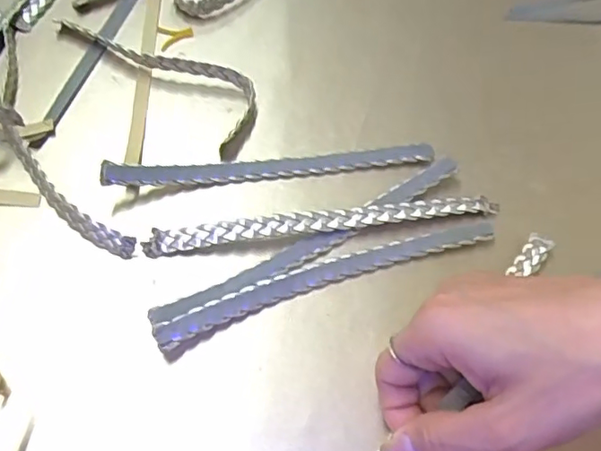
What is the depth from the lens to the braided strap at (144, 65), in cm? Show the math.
Edges: (62, 20), (235, 157)
True size across the line of sight ≈ 13.6 cm
Apparent size = √((235 - 62)² + (157 - 20)²) = 221 px
Focal length ≈ 580 px
Distance = focal length × true size / apparent size = 580 × 13.6 / 221 = 35.7 cm
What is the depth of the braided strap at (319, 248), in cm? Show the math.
Edges: (151, 326), (456, 166)
True size across the line of sight ≈ 18.4 cm
Apparent size = √((456 - 151)² + (326 - 166)²) = 344 px
Distance = focal length × true size / apparent size = 580 × 18.4 / 344 = 31.0 cm
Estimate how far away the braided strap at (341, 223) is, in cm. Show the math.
Edges: (140, 245), (488, 200)
True size across the line of sight ≈ 18.9 cm
Apparent size = √((488 - 140)² + (245 - 200)²) = 351 px
Distance = focal length × true size / apparent size = 580 × 18.9 / 351 = 31.2 cm
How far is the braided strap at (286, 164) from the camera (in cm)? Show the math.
Edges: (100, 177), (434, 158)
True size across the line of sight ≈ 18.8 cm
Apparent size = √((434 - 100)² + (177 - 158)²) = 335 px
Distance = focal length × true size / apparent size = 580 × 18.8 / 335 = 32.5 cm
